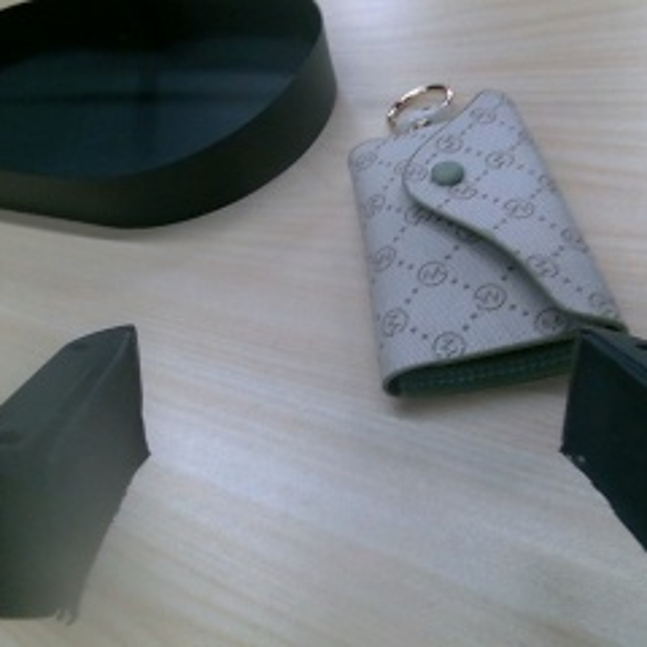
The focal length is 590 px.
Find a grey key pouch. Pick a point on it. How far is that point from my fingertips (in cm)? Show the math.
Where the fingertips would meet: at (347, 357), depth ≈ 11.2 cm
Grey key pouch: at (478, 243), depth ≈ 17.1 cm
Forward = object depth - fingertip depth = 17.1 - 11.2 = 5.9 cm
Right of the fingertips ≈ 4.3 cm
Down from the fingertips ≈ -3.0 cm
Distance = √(forward² + right² + down²) = √(5.9² + 4.3² + (-3.0)²) = 7.9 cm
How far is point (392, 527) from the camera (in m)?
0.152
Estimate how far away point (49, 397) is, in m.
0.075
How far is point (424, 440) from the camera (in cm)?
16.3
